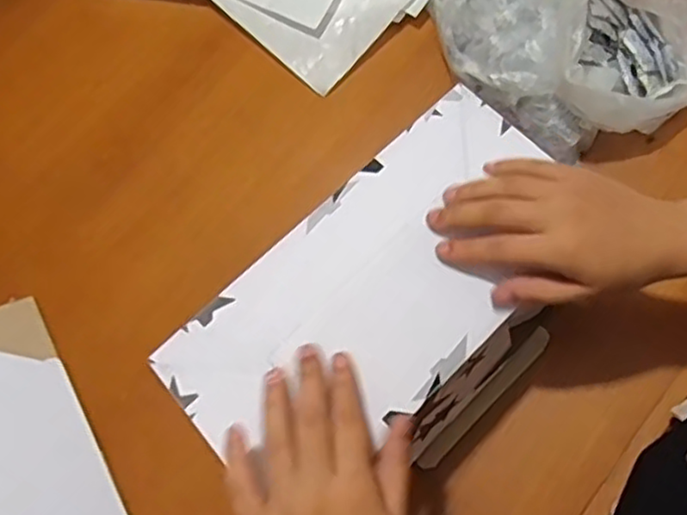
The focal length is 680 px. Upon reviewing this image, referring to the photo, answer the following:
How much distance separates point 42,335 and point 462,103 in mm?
388

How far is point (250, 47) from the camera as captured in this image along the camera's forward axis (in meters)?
0.639

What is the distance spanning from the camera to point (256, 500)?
1.254 feet

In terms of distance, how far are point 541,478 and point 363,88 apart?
1.191 ft

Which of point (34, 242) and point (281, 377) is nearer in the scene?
point (281, 377)

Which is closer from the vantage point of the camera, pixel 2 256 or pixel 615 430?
pixel 615 430

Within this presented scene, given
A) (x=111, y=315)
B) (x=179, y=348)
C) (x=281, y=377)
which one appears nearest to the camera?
(x=281, y=377)

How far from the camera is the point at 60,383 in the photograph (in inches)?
23.31

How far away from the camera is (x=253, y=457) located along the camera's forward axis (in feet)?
1.277

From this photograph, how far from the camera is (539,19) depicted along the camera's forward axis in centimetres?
50.9

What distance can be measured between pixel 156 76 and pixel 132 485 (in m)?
0.352

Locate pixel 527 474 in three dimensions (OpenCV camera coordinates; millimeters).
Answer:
(138, 160, 494)

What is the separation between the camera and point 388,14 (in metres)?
0.616

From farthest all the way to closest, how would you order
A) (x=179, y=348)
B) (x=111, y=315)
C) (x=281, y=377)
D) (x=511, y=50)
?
(x=111, y=315) → (x=511, y=50) → (x=179, y=348) → (x=281, y=377)

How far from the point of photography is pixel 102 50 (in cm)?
67.7

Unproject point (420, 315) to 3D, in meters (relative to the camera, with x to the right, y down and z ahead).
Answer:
(0.051, 0.036, 0.426)

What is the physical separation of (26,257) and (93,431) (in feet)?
0.529

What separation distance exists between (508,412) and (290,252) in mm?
204

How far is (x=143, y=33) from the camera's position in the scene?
2.209 ft

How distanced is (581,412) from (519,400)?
0.156 ft

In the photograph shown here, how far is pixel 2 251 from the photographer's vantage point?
0.636 meters

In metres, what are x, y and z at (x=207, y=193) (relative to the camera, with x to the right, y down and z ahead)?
(-0.112, -0.057, 0.619)

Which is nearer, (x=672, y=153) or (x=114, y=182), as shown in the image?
(x=672, y=153)
